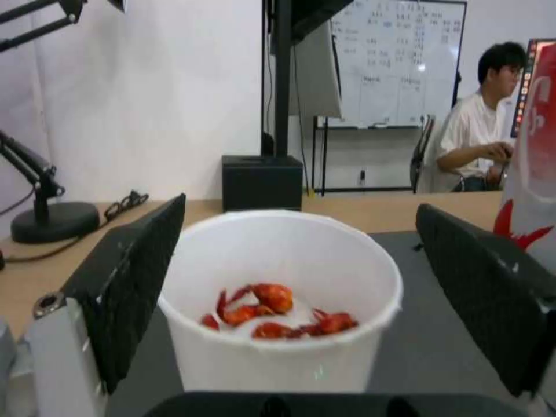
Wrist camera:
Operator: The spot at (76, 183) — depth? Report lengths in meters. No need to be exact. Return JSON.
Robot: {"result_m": 0.7}
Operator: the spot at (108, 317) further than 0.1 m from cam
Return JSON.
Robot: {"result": false}
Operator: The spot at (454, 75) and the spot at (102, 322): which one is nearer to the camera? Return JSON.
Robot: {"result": "spot at (102, 322)"}
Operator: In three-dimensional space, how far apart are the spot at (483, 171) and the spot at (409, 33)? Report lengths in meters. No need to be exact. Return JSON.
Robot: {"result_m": 1.6}
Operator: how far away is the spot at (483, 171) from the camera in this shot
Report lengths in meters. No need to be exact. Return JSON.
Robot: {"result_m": 1.8}
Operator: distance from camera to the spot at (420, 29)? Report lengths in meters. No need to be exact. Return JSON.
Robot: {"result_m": 2.9}
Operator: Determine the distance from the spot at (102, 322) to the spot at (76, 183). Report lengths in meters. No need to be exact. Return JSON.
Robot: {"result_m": 0.8}
